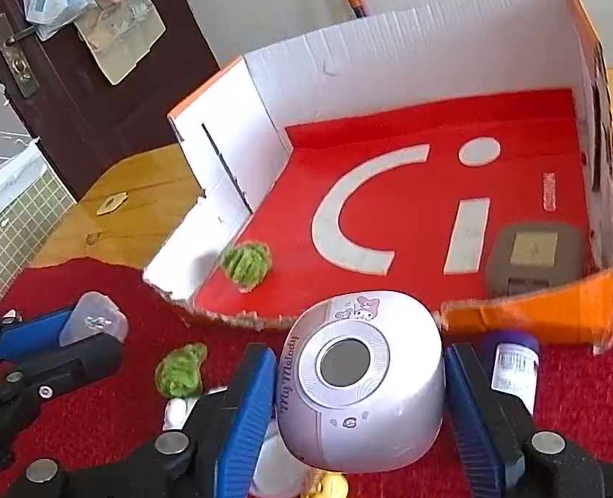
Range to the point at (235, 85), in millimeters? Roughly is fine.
376 mm
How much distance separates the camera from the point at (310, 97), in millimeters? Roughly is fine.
382 mm
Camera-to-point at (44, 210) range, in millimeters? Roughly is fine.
1297 mm
